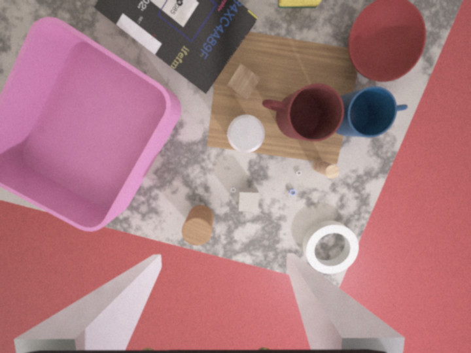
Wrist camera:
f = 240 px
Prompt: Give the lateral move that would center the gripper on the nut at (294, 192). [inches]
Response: right: 5.0

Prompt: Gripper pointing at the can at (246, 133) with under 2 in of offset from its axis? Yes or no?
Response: no

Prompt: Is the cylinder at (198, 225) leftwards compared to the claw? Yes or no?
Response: yes

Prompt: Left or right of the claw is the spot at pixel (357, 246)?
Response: right

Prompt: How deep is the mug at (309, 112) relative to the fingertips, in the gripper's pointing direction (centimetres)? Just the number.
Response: 32.6

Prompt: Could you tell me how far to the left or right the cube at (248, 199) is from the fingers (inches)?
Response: right: 1.2

